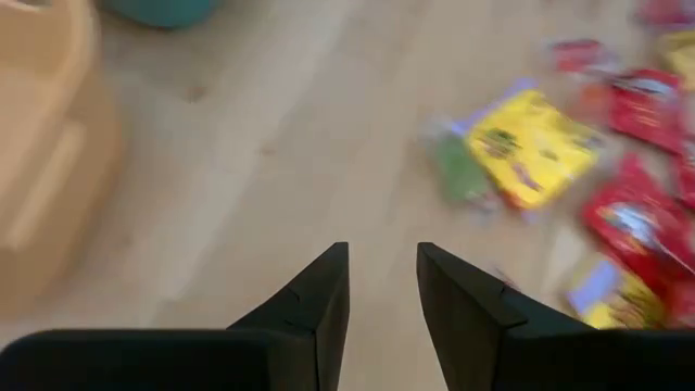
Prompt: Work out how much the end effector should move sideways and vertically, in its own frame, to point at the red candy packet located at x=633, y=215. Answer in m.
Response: 0.186 m to the right and 0.038 m down

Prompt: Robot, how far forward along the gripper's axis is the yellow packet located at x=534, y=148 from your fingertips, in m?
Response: approx. 0.137 m

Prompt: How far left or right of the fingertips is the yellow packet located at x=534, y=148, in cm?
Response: 11.4 cm to the right

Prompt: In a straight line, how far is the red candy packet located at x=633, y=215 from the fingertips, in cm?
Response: approx. 22.8 cm

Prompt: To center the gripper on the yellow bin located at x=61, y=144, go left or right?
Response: left

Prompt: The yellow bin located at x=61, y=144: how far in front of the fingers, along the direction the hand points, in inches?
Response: approx. 0.8 in

